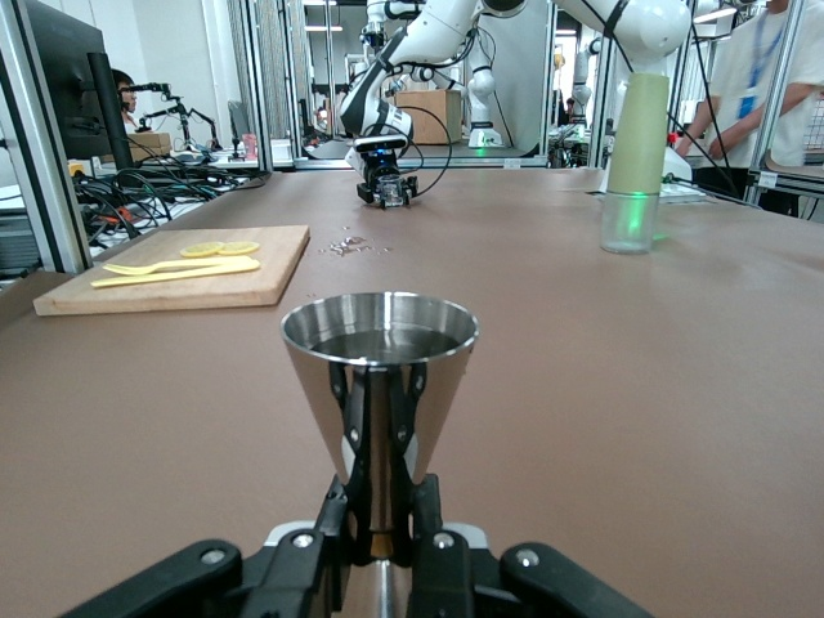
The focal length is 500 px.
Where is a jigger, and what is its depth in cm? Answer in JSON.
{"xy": [365, 385], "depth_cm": 10.7}
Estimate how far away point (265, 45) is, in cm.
181.4
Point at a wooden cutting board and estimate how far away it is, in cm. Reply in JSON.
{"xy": [255, 289], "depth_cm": 52.0}
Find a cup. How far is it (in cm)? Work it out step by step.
Pixel: (627, 219)
Edge pixels: (627, 252), (631, 194)
Size in the image = √((631 - 627)² + (252 - 194)²) = 58 px
Actual size ≈ 8.0 cm
Distance from the camera = focal length · actual size / size in the image = 500 · 8.0 / 58 = 69.0 cm
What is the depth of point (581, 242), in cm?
76.5
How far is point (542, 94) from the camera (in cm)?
239.4
